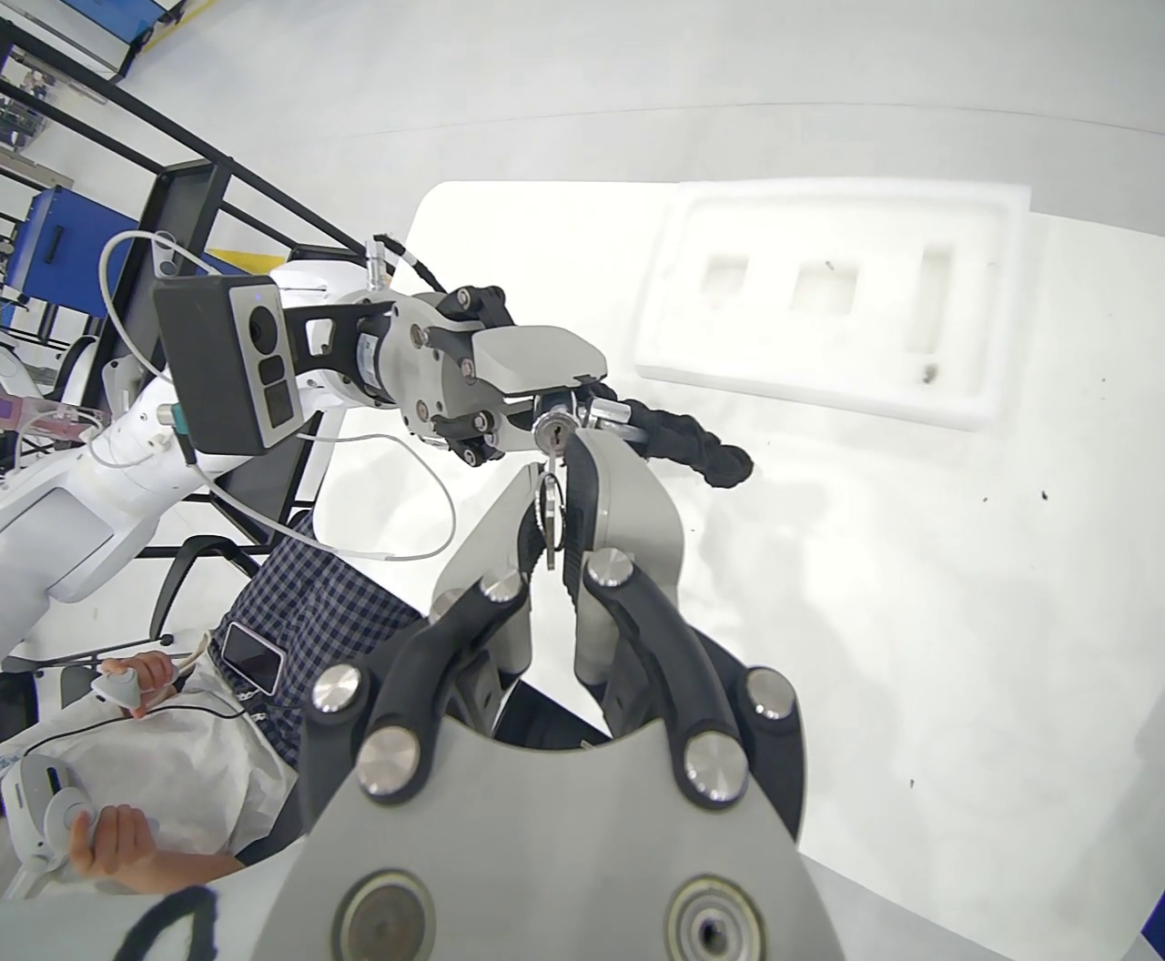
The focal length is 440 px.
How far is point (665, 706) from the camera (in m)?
0.064
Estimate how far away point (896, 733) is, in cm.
34.8
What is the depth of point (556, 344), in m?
0.189
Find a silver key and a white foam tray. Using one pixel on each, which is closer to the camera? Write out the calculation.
Silver key: pixel (551, 513), depth ≈ 11.0 cm
White foam tray: pixel (828, 300), depth ≈ 39.1 cm
Compare the depths: 11.0 < 39.1
Closer: silver key
